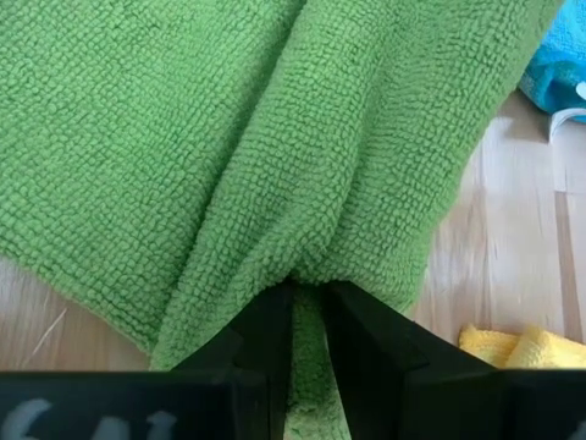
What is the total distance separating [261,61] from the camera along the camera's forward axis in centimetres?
11.9

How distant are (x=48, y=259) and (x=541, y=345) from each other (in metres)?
0.16

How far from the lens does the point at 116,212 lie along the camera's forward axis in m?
0.10

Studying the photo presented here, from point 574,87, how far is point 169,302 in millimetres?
174

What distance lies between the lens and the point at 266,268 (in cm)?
9.5

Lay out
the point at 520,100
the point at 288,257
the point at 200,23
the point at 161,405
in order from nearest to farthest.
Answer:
1. the point at 161,405
2. the point at 288,257
3. the point at 200,23
4. the point at 520,100

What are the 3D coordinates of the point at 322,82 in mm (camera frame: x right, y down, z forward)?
(8, -37, 108)

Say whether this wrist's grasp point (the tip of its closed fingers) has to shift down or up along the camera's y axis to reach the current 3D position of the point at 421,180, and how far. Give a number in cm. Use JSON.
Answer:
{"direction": "up", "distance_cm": 3.1}

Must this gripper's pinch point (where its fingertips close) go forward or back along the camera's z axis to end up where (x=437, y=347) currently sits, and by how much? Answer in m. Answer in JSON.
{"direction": "back", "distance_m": 0.044}

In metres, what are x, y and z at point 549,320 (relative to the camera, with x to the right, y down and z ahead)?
(0.095, 0.038, 0.152)

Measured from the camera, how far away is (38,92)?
99 millimetres

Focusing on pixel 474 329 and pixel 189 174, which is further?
pixel 474 329

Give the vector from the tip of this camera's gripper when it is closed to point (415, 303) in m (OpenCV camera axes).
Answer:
(0.035, 0.006, 0.015)

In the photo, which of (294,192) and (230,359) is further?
(294,192)

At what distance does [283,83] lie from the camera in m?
0.11

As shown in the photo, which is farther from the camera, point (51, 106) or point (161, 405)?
point (51, 106)

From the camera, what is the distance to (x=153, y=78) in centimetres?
11.1

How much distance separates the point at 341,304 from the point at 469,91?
68 millimetres

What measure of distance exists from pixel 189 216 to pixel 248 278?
2.6 centimetres

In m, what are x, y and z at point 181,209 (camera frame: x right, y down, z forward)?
(-0.031, -0.003, 0.107)

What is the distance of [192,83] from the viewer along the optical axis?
4.48 inches

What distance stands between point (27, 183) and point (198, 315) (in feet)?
0.18

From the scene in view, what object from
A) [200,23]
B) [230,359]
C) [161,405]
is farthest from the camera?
[200,23]

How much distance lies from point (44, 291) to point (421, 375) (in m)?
0.10

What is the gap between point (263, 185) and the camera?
102 millimetres

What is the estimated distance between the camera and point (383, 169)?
0.348 ft

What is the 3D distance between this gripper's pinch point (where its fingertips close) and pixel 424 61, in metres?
0.07
